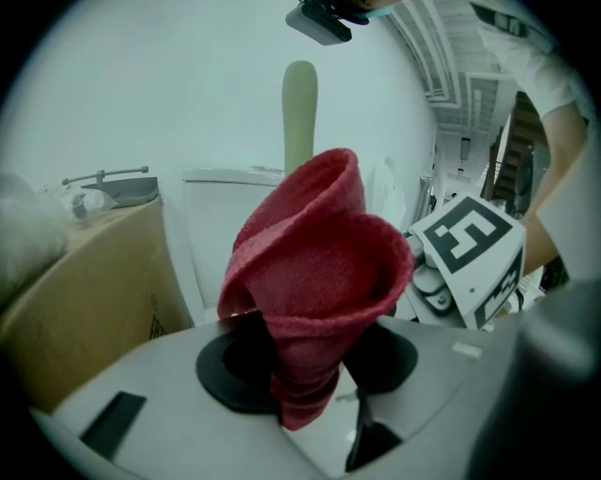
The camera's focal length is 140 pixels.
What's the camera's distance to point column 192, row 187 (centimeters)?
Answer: The depth is 21.7 centimeters.
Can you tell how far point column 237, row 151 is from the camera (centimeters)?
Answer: Somewhere near 41.1 centimeters.
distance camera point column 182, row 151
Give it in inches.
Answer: I'd say 12.4 inches.
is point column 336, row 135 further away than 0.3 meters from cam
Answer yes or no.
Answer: yes
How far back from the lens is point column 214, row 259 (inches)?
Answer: Point column 214, row 259 sits about 11.3 inches away.
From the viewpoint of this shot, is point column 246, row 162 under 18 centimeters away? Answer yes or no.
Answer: no
